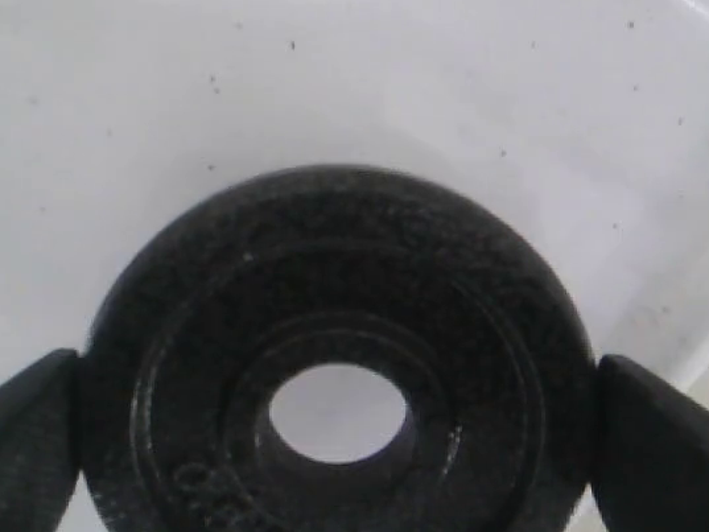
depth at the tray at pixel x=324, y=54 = 13.6 centimetres
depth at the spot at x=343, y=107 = 14.0 centimetres
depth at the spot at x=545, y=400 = 9.9 centimetres
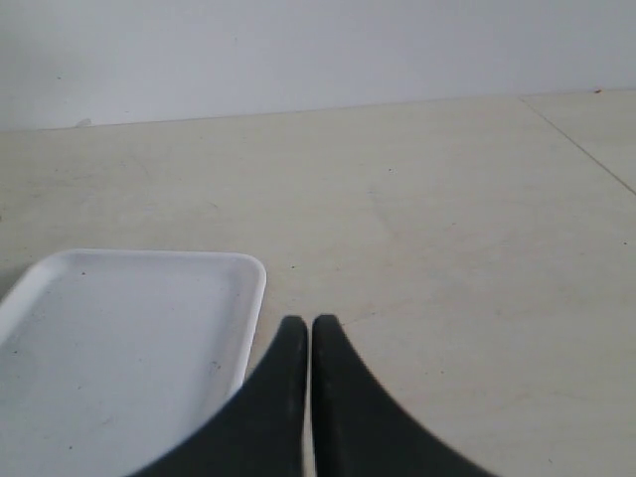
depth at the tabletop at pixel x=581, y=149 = 54.9 centimetres
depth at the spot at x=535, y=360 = 31.8 centimetres
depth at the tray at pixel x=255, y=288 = 37.9 centimetres
